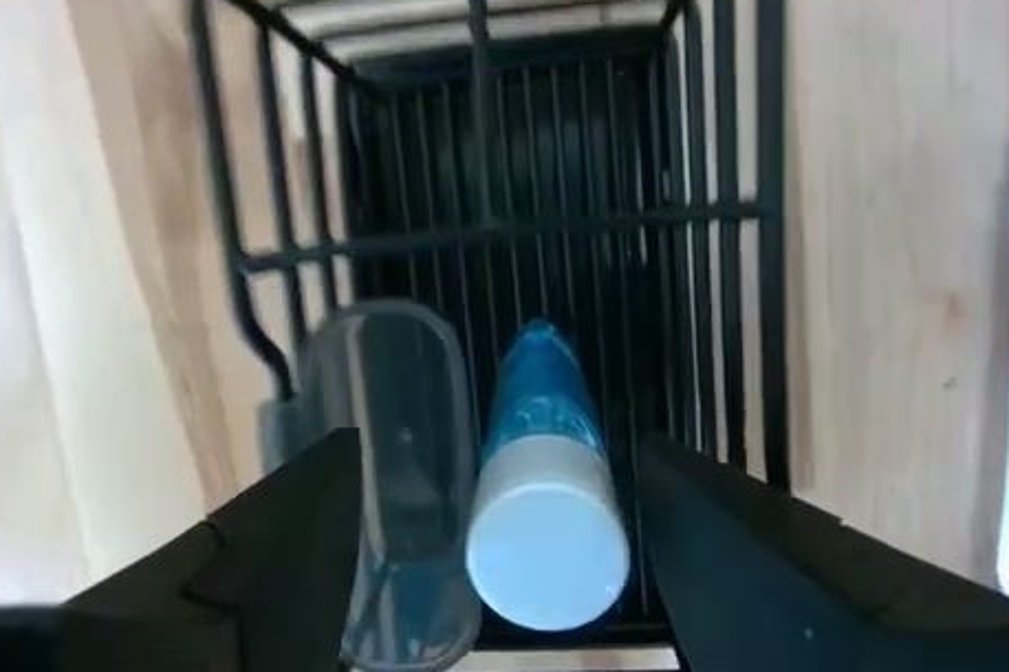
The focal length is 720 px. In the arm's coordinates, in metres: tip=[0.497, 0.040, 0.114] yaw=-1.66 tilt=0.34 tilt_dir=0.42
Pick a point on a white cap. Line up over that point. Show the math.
White cap: at (549, 549)
Spot straight below the gripper: (502, 462)
Error right in the image ≈ 0.008 m
Error up in the image ≈ -0.009 m
Image right, in the arm's axes = (cos(yaw), sin(yaw)) = (cos(-1.66), sin(-1.66)) = (-0.089, -0.996)
Image up, in the arm's axes = (-sin(yaw), cos(yaw)) = (0.996, -0.089)
Move = error right * image right + error up * image up = 0.008 * (-0.089, -0.996) + (-0.009) * (0.996, -0.089) = (-0.010, -0.007) m
New position = tip + move = (0.497, 0.040) + (-0.010, -0.007) = (0.487, 0.033) m
Length of the move = sqrt((-0.010)^2 + (-0.007)^2) = 0.012 m
Lined up before moving (within 0.02 m)? 0.012 < 0.02, so yes
